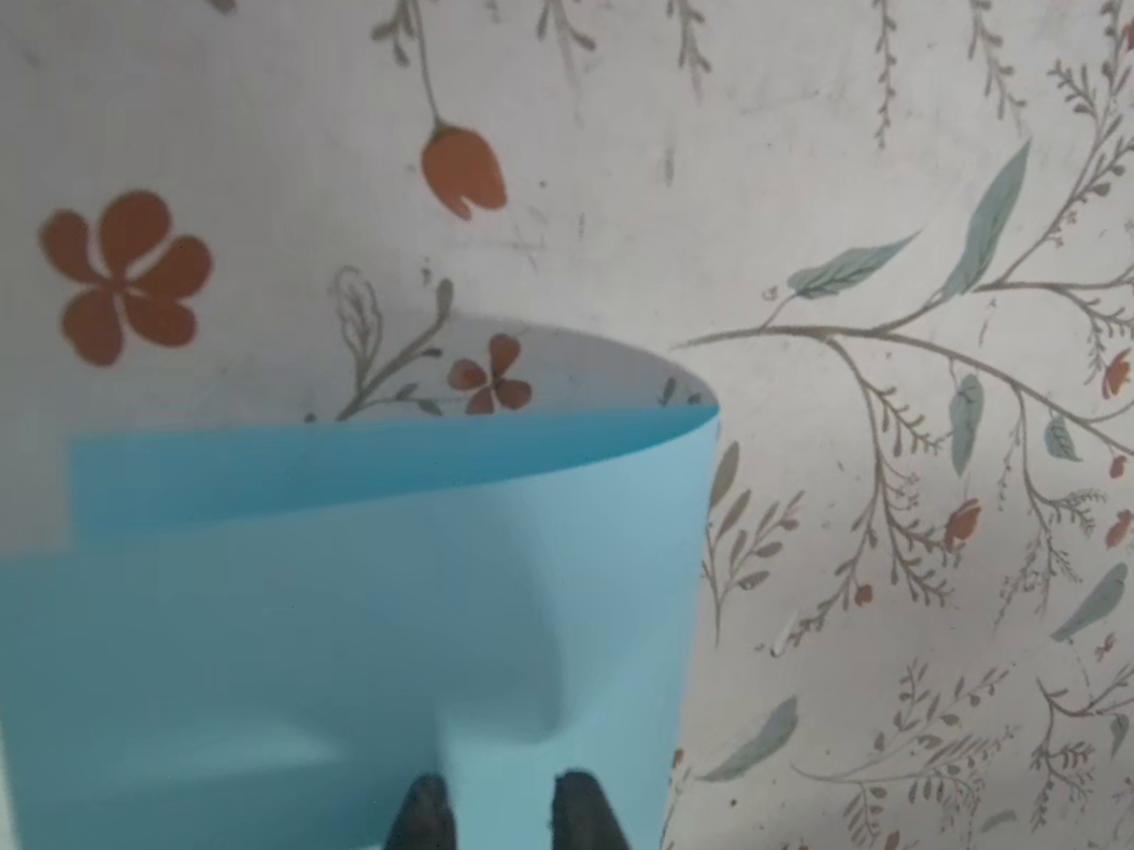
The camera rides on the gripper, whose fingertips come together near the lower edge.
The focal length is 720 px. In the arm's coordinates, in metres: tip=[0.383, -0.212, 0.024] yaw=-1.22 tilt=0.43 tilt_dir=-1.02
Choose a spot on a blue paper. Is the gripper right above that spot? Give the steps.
Blue paper: at (325, 613)
Spot straight below the gripper: (456, 721)
Error right in the image ≈ -0.017 m
Error up in the image ≈ 0.022 m
Image right, in the arm's axes = (cos(yaw), sin(yaw)) = (cos(-1.22), sin(-1.22)) = (0.344, -0.939)
Image up, in the arm's axes = (-sin(yaw), cos(yaw)) = (0.939, 0.344)
Move = error right · image right + error up · image up = -0.017 · (0.344, -0.939) + 0.022 · (0.939, 0.344) = (0.015, 0.024) m
Goal = tip + move = (0.383, -0.212) + (0.015, 0.024) = (0.398, -0.188) m
Length of the move = √(0.015² + 0.024²) = 0.028 m
Lined up (within 0.02 m)? 0.028 ≥ 0.02, so no
